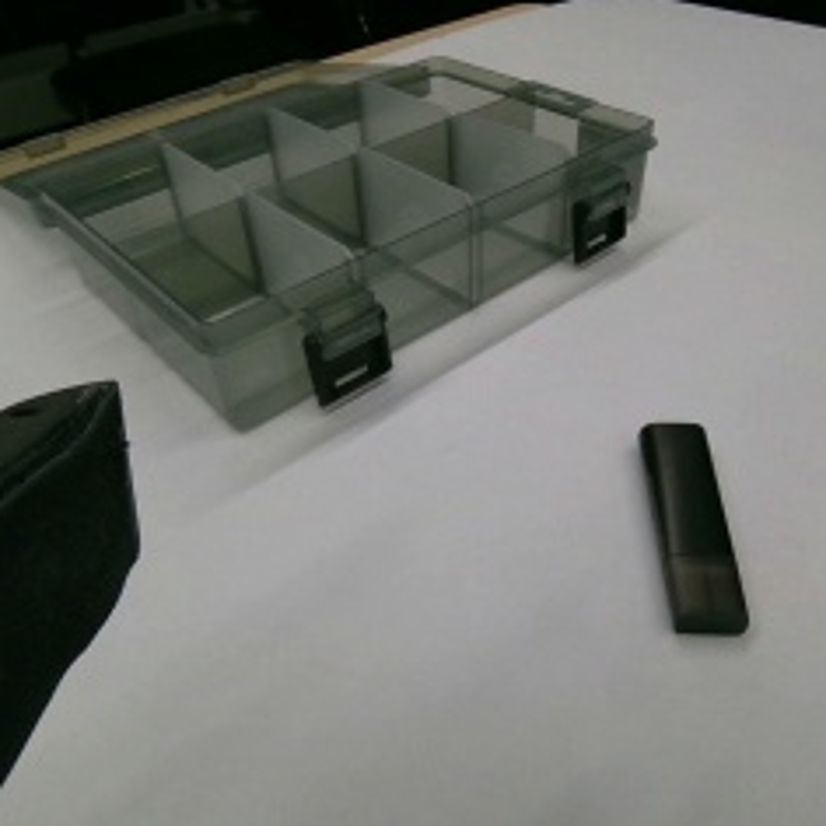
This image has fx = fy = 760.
depth to the black USB stick:
17.6 cm.
grip width for the black USB stick:
1.6 cm.
